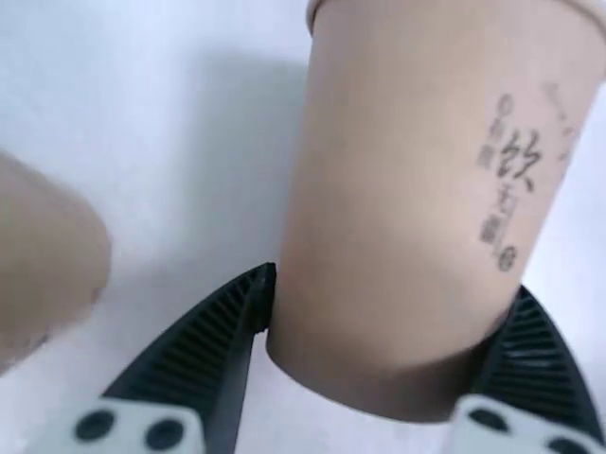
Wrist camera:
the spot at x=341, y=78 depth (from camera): 8.8 centimetres.
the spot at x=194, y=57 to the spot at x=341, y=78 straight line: 8.5 centimetres.
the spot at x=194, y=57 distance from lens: 15.2 centimetres.
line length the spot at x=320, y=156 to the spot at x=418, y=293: 3.6 centimetres.
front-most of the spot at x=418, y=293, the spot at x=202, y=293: The spot at x=418, y=293.
